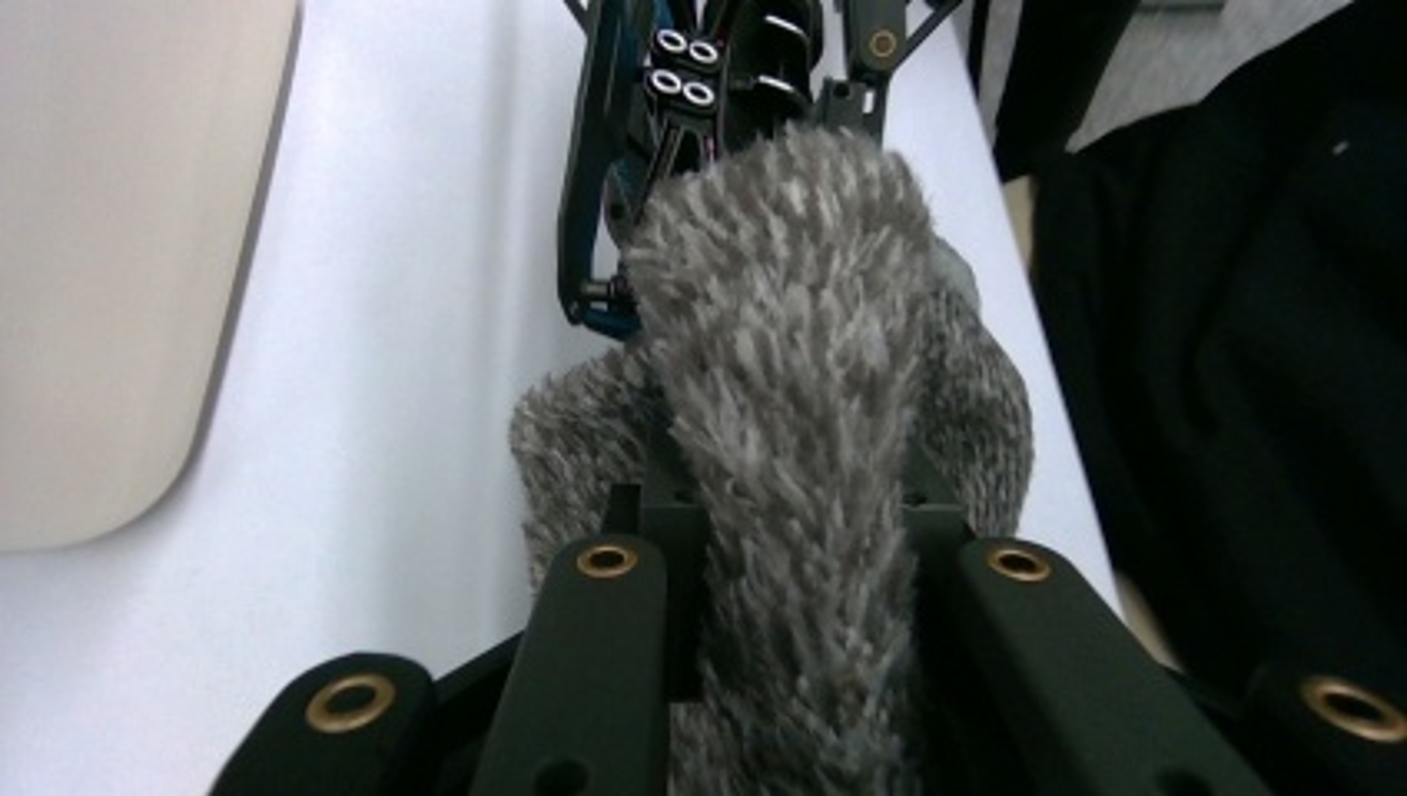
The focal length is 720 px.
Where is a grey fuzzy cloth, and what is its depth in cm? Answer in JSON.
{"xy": [817, 359], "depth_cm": 7.7}
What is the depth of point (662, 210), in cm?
8.9
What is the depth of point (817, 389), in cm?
7.6
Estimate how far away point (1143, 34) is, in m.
1.09
